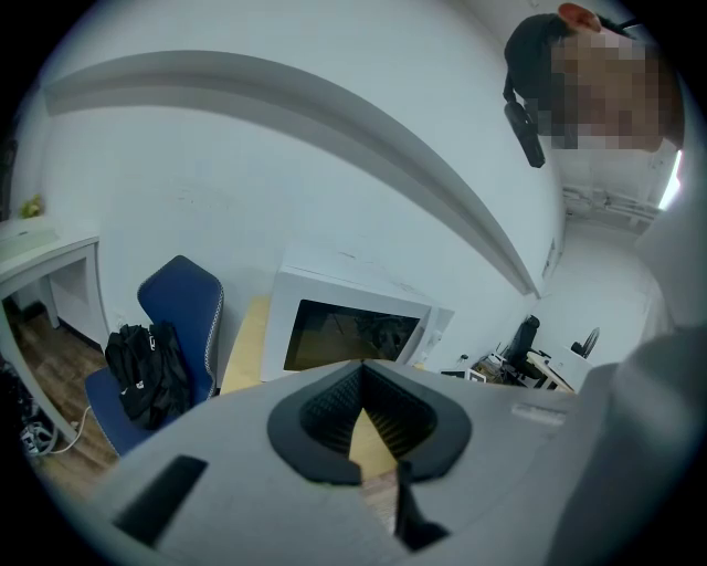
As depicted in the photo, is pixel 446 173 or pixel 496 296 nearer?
pixel 446 173

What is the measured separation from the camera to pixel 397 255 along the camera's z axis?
78.9cm

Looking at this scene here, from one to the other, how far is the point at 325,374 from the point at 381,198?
715 mm

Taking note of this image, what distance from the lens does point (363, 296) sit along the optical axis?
282 mm

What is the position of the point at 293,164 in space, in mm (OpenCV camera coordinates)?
(-230, -417, 507)

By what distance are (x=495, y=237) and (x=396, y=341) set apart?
1189 millimetres

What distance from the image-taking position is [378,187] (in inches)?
25.40

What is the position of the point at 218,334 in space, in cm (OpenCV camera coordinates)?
(-39.4, 15.4, 37.9)

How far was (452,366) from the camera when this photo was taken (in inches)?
58.73

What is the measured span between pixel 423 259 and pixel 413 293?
1.709 feet

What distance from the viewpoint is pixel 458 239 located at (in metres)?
0.912

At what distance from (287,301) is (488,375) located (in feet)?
8.297

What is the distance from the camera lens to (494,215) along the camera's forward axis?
0.731 meters

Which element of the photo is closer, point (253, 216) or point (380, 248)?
point (253, 216)

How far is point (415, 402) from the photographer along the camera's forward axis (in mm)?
63

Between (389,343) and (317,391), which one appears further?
(389,343)

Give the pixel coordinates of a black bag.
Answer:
[145, 370]

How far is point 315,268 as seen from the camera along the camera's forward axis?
0.956ft
